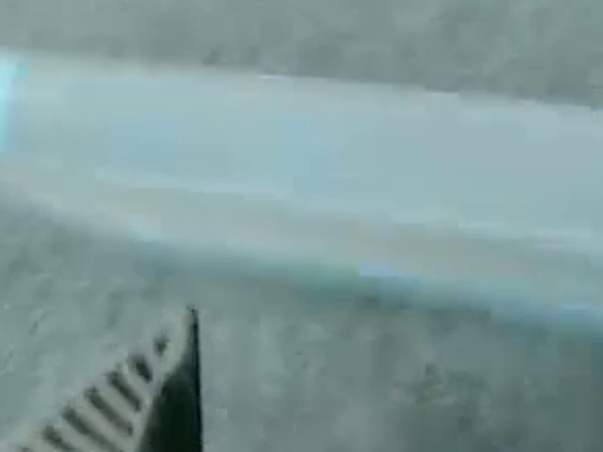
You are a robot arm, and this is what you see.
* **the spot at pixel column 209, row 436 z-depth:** 0.246 m
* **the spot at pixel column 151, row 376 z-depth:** 0.112 m
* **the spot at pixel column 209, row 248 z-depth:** 0.279 m
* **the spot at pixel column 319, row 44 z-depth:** 0.327 m
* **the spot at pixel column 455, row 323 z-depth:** 0.247 m
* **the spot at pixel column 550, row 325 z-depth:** 0.240 m
